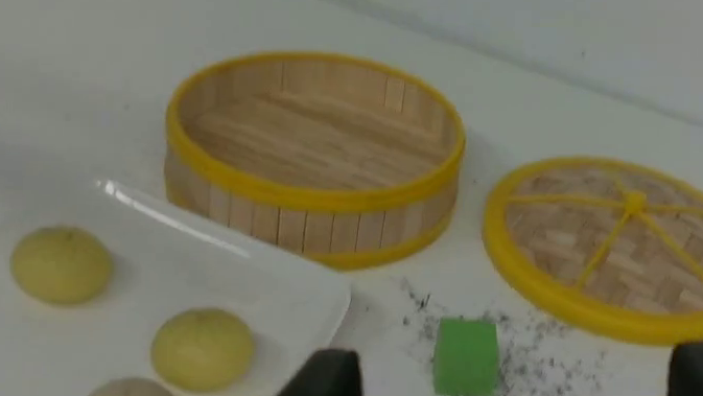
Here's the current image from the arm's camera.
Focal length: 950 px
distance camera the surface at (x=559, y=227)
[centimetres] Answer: The camera sees the surface at (x=559, y=227) at a depth of 68.9 centimetres.
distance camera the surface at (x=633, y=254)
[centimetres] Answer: The camera sees the surface at (x=633, y=254) at a depth of 66.3 centimetres.
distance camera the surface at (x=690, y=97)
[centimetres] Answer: The camera sees the surface at (x=690, y=97) at a depth of 89.3 centimetres.
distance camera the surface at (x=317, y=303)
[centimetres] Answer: The camera sees the surface at (x=317, y=303) at a depth of 62.0 centimetres.
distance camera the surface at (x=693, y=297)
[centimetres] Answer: The camera sees the surface at (x=693, y=297) at a depth of 64.3 centimetres.
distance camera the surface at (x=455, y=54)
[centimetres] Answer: The camera sees the surface at (x=455, y=54) at a depth of 99.1 centimetres.
